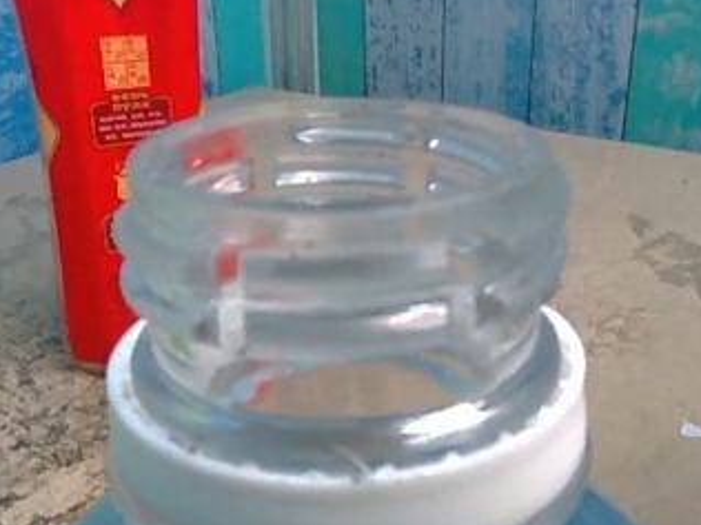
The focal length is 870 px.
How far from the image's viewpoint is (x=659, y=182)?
0.54 metres

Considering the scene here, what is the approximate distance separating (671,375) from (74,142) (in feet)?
0.77

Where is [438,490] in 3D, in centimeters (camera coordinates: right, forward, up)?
(0.7, 6.8, -1.8)

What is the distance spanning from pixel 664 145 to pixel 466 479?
2.156 feet

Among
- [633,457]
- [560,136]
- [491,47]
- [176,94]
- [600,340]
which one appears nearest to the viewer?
[633,457]

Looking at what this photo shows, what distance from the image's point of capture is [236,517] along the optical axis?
2.69 inches

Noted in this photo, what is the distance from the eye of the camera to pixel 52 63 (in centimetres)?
28.6

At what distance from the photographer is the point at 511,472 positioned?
7.0cm

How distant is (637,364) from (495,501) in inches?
11.27

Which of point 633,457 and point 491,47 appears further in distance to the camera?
point 491,47

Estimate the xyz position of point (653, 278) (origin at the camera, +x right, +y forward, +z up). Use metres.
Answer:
(0.144, 0.412, -0.008)

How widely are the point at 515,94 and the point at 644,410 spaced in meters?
0.47

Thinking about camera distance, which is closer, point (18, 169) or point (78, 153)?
point (78, 153)

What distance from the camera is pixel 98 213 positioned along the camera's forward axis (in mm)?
304

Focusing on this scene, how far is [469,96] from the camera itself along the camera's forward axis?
75.5 cm

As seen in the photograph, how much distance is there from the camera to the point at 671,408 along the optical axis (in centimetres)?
30.8

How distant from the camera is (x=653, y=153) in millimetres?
597
